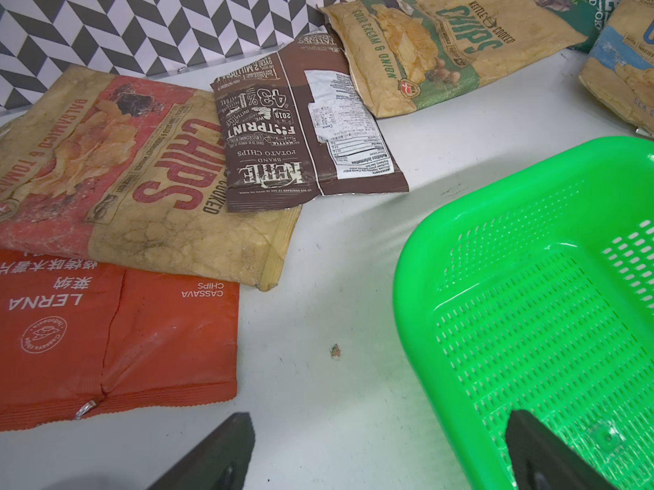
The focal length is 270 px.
i need the depth for point 601,22
[m]
0.385 metres.
i need the depth for point 317,315
[m]
0.240 metres.
i need the depth for point 438,398
[m]
0.136 metres.
i need the depth for point 397,234
[m]
0.268 metres.
i need the depth for point 481,388
[m]
0.203 metres.
